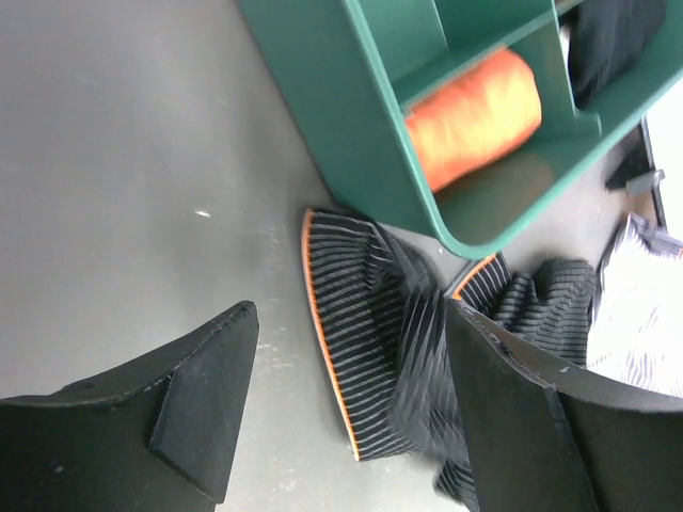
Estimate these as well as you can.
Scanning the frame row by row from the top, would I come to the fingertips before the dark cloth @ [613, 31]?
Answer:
no
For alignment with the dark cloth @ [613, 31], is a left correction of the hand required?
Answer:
no
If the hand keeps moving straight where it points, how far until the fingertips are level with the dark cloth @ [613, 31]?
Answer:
0.141 m
